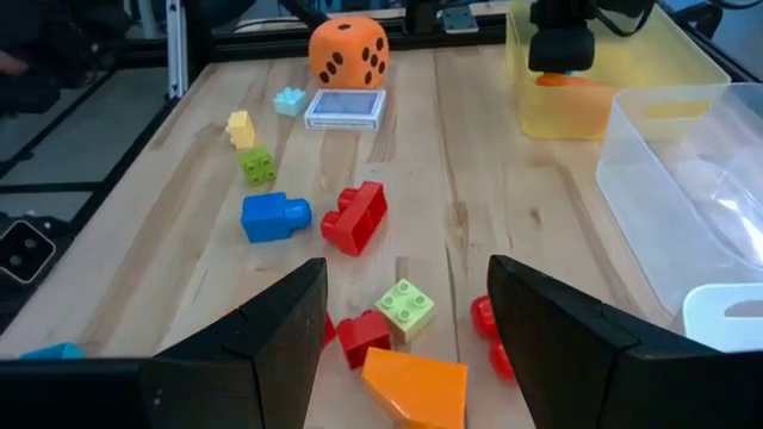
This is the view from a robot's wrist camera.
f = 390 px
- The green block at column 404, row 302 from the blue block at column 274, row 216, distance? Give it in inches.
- About 5in.
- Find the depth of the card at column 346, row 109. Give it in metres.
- About 0.48m.
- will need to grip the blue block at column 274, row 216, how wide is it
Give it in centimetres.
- About 4cm.
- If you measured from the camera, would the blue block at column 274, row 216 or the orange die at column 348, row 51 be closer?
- The blue block.
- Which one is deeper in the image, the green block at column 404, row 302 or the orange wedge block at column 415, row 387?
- The green block.
